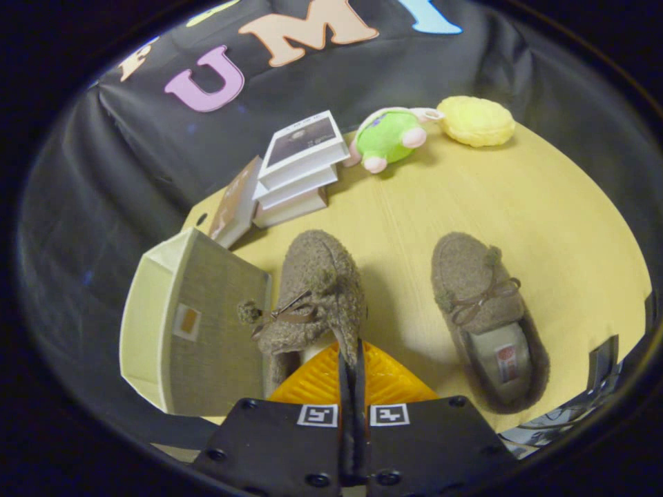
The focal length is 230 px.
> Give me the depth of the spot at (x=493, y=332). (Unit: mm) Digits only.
155
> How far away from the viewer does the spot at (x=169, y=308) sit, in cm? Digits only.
18.2
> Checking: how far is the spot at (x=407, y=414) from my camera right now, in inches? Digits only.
2.2
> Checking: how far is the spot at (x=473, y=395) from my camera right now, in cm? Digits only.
16.0
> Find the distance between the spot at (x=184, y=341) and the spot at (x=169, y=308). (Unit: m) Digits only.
0.042
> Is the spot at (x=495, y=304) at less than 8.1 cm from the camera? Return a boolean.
False
